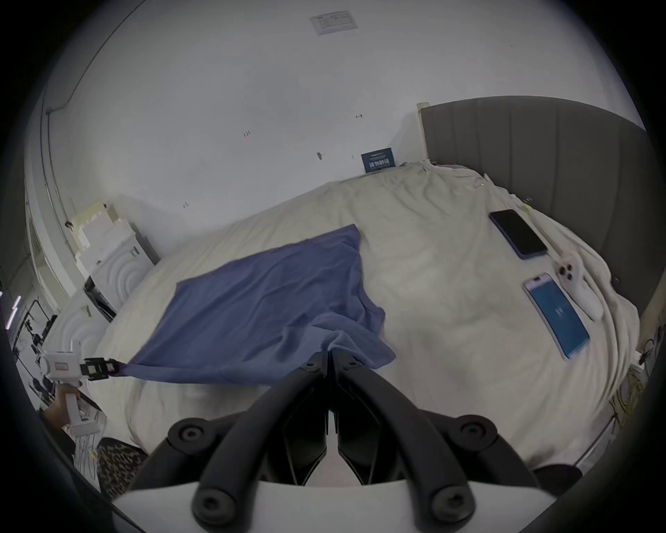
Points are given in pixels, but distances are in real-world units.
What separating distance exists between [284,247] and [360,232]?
21.4cm

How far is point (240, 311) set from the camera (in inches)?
15.46

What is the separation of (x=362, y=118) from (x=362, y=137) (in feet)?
0.36

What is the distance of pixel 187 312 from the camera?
0.45 meters

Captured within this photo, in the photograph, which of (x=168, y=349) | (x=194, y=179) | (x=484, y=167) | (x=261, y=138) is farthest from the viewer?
(x=194, y=179)

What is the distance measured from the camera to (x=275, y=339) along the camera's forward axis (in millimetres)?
307

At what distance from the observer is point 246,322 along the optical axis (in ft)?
1.18

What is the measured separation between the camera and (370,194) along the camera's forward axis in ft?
2.23

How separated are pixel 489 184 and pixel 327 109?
86.1cm

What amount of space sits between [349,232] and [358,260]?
112mm

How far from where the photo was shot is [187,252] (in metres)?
0.99

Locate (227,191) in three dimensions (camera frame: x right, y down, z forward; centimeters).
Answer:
(-66.7, -47.3, 106.7)

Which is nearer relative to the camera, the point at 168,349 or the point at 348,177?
the point at 168,349

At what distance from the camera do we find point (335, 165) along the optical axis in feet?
3.33

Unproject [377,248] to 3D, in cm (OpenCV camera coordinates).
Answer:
(9.6, -4.0, 41.8)

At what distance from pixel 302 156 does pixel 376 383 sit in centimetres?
113.9

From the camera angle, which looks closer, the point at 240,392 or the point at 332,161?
the point at 240,392

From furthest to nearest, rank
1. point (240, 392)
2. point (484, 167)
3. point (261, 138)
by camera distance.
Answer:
point (261, 138) > point (484, 167) > point (240, 392)

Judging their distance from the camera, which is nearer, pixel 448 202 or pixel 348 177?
pixel 448 202

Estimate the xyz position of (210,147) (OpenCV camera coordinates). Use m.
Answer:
(-0.741, -0.718, 0.887)

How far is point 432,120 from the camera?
2.159 feet

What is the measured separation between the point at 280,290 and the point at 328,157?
88.7cm

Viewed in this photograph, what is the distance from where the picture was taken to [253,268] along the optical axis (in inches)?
19.96
